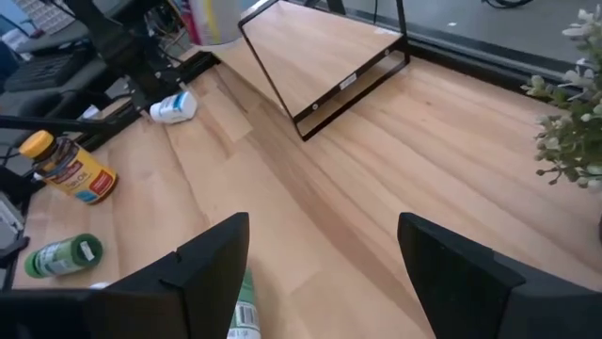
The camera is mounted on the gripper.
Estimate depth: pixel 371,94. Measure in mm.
442 mm
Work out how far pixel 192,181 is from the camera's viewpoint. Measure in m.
0.478 m
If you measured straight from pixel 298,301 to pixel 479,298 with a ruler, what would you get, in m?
0.255 m
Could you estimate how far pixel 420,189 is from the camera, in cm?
32.1 cm
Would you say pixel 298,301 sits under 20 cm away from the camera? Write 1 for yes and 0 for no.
0
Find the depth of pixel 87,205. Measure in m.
0.554 m
